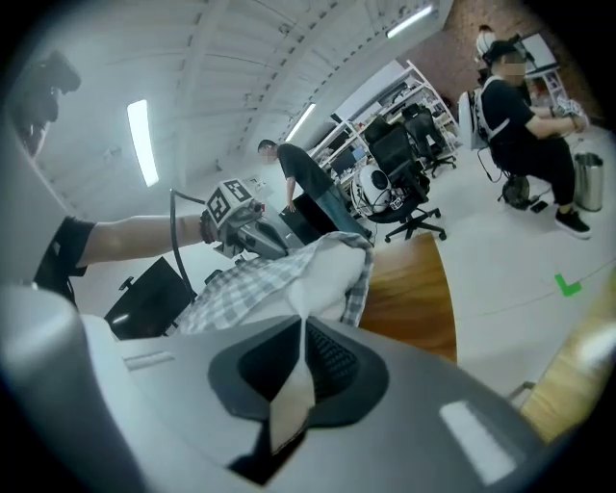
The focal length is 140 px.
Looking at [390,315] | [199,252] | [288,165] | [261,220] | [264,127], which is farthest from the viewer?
[264,127]

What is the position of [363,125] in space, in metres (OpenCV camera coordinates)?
(1.162, -2.423, 2.472)

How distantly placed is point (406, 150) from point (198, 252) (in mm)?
2820

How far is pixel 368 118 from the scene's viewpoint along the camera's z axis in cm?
238.5

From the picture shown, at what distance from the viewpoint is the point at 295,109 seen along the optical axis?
2708mm

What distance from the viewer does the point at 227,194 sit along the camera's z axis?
0.25 metres

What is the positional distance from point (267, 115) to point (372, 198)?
2.92 meters

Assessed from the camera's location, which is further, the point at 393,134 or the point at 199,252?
the point at 199,252

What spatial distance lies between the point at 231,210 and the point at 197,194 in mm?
2862

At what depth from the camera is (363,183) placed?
1.10 meters

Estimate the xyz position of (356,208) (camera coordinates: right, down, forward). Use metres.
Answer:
(0.444, -0.305, 1.273)

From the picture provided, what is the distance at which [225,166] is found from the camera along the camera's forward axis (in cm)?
273.1

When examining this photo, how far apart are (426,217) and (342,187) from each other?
1700 millimetres

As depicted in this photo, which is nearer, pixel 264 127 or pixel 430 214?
pixel 430 214

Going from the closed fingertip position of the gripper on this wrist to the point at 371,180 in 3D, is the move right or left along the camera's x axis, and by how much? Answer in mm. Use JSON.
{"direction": "right", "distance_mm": 520}

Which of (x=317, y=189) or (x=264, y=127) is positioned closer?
(x=317, y=189)

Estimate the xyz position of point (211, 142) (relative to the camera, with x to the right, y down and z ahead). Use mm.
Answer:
(-1697, -1752, 2024)

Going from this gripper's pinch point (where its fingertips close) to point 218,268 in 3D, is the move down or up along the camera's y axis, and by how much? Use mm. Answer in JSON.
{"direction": "down", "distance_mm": 353}

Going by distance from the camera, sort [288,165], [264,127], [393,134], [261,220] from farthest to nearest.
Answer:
[264,127], [288,165], [393,134], [261,220]

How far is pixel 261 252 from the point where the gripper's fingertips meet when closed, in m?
0.19

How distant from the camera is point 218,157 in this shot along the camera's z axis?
2445 mm

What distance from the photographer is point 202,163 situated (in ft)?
7.28

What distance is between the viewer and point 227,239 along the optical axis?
28.3 centimetres

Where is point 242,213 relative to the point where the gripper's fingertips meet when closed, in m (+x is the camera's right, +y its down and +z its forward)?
(-0.124, -0.111, 0.172)

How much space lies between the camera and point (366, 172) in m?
1.11

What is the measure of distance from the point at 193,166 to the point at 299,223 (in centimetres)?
233.9

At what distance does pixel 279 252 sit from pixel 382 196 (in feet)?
3.68
